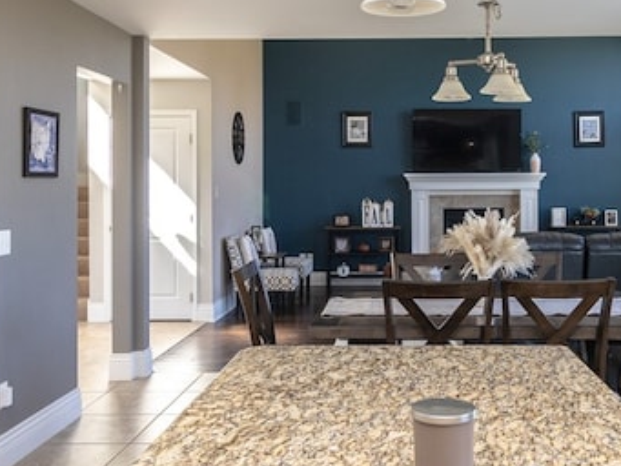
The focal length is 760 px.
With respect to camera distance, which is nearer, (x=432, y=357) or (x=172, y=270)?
(x=432, y=357)

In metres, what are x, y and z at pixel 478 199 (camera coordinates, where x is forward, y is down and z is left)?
(8.99, -0.40, -2.01)

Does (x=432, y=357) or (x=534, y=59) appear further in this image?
(x=534, y=59)

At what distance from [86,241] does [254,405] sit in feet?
23.0

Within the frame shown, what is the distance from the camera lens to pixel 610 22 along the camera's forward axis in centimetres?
456

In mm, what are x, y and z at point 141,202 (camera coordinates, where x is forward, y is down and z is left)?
(5283, -207, 1131)

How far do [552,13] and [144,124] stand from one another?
9.08ft

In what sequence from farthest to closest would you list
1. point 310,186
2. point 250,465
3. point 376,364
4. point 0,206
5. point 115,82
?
point 310,186, point 115,82, point 0,206, point 376,364, point 250,465

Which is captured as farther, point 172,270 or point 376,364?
point 172,270

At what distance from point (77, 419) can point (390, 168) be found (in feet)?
18.6

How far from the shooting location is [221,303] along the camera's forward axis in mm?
7837

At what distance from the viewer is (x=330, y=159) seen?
9381mm

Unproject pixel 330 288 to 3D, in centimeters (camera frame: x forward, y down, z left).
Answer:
(915, 66, -25)

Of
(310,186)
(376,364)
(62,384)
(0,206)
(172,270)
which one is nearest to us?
(376,364)

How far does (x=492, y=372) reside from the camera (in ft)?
5.45

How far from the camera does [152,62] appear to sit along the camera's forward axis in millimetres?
6366

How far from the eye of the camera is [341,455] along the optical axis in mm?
1153

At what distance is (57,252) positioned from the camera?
419cm

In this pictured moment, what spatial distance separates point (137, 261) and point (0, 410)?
1797 millimetres

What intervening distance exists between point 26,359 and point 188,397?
1238mm

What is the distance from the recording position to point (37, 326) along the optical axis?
3981 millimetres

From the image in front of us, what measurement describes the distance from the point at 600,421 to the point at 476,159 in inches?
313

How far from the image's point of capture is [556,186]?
29.5 ft
